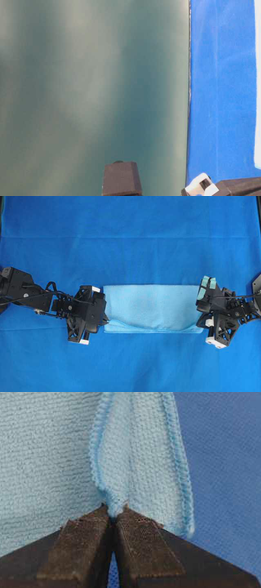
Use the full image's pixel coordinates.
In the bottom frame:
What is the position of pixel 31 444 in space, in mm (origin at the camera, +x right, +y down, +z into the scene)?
(-41, -19, 187)

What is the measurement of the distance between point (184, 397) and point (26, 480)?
0.074 m

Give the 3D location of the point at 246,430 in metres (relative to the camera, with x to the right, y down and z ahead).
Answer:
(0.048, -0.025, 0.193)

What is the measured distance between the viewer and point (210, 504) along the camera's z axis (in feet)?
0.614

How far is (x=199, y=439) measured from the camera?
191 millimetres

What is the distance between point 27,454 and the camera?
186 millimetres

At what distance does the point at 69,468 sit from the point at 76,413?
0.076 feet

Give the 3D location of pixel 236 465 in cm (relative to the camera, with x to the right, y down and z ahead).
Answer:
(4.3, -1.0, 19.0)

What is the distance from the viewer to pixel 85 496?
183 mm

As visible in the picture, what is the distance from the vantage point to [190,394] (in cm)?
19.4

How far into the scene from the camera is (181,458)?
183 millimetres

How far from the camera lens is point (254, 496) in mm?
189

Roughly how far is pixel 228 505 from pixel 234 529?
0.010m

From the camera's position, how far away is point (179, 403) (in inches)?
7.61

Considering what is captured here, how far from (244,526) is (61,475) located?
76mm

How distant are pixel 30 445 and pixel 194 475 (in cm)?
6.8

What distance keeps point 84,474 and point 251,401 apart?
7.6 centimetres

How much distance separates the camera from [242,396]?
0.641 feet
